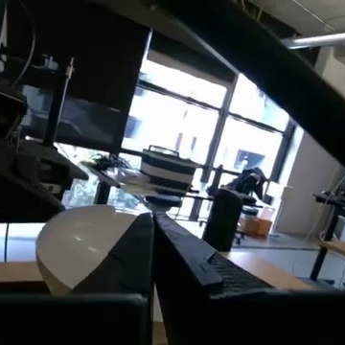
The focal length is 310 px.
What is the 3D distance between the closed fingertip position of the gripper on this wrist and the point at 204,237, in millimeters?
1265

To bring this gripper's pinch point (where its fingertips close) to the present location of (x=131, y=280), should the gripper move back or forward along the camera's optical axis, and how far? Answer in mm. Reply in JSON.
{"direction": "back", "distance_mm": 48}

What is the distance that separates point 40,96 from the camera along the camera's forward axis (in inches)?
112.20

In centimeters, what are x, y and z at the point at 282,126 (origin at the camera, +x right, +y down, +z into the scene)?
(158.3, -68.4, 486.1)

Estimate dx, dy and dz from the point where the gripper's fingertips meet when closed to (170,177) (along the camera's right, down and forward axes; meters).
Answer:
(-0.020, 0.020, 2.188)

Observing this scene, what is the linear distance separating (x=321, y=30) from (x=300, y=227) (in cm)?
279.3

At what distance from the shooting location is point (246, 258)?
122.7 cm

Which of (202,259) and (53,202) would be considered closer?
(202,259)

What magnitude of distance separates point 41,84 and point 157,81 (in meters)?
1.388

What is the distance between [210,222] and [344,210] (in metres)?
1.999

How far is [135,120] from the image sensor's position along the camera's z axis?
3640 millimetres

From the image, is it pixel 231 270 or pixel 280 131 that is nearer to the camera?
pixel 231 270

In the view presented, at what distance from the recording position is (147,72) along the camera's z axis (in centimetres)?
357.9

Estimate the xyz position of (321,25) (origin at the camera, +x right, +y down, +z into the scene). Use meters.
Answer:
(1.879, -1.888, 4.296)

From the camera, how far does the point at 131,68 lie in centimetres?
343.8

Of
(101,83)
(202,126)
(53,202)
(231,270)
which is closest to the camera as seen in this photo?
(231,270)

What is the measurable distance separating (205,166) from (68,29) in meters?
2.410

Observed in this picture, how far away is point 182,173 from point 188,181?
84mm

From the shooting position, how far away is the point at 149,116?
3.732 meters

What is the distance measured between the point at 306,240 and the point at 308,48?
2714mm

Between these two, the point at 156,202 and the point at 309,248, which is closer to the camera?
the point at 156,202

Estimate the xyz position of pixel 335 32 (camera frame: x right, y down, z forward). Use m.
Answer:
(2.040, -1.793, 4.302)

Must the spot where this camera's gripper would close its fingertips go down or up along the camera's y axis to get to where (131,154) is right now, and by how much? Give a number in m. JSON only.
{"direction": "up", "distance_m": 0.231}

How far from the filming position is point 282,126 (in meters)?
4.867

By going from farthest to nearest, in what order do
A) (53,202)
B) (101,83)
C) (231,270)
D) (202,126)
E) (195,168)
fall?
(202,126), (101,83), (195,168), (53,202), (231,270)

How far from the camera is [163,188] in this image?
227.6cm

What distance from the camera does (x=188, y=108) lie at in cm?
400.0
